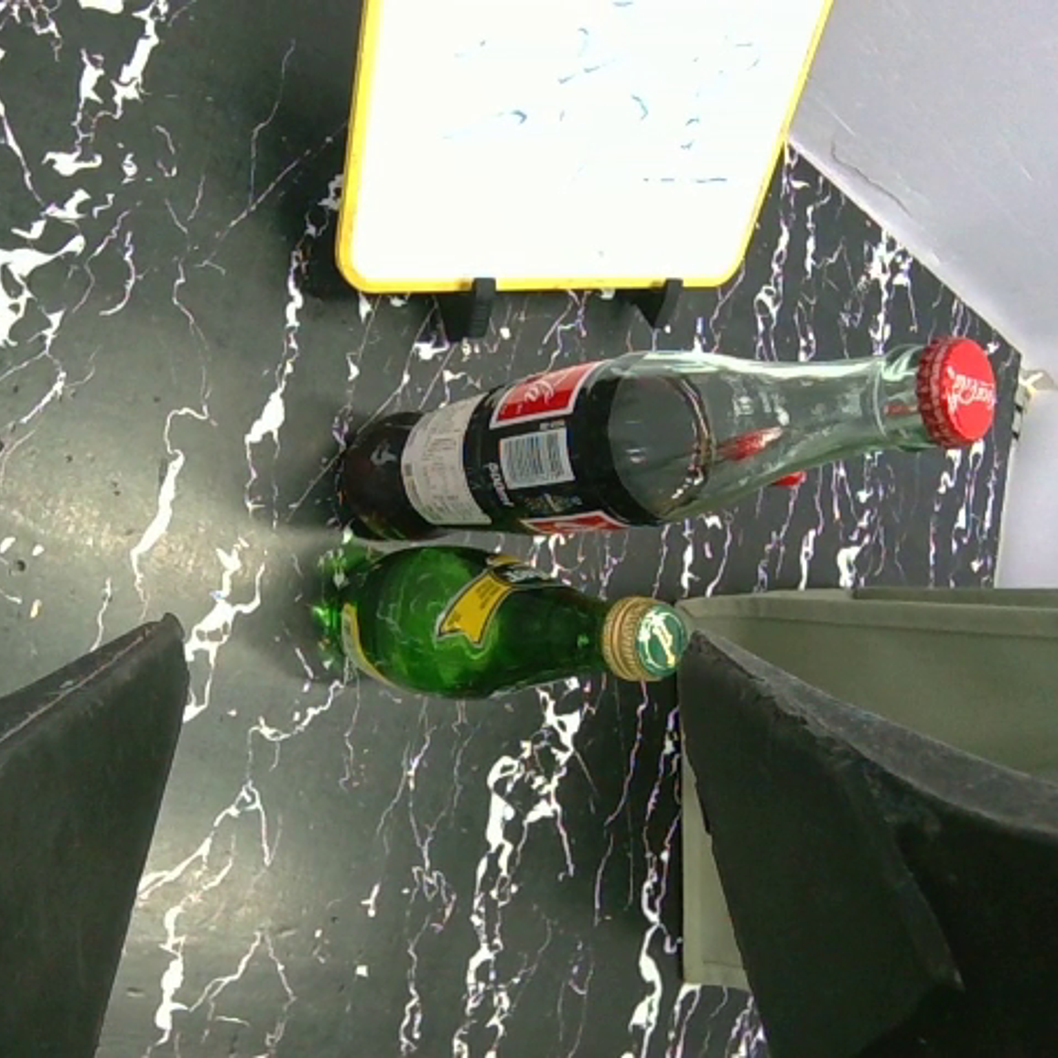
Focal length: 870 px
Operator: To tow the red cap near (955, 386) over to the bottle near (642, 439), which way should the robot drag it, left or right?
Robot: left
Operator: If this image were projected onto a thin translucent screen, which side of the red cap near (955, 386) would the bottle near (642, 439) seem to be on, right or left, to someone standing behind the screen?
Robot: right
